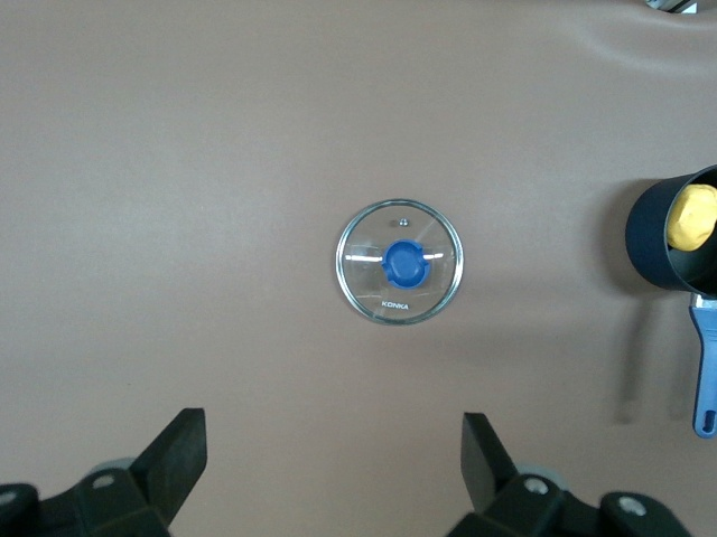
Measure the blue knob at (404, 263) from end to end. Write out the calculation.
Physical size ≈ 6.2 cm
Edge pixels: (396, 242), (414, 288)
Size in the image = √((414 − 396)² + (288 − 242)²) = 49 px
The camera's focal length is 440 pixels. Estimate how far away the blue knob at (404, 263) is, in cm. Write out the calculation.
Distance = focal length × physical size ÷ size in the image = 440 × 6.2 ÷ 49 = 55.7 cm
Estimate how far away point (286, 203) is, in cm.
58.2
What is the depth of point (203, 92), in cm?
56.8
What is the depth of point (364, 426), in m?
0.60
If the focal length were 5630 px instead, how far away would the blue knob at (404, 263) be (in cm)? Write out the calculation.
Distance = focal length × physical size ÷ size in the image = 5630 × 6.2 ÷ 49 = 712.4 cm
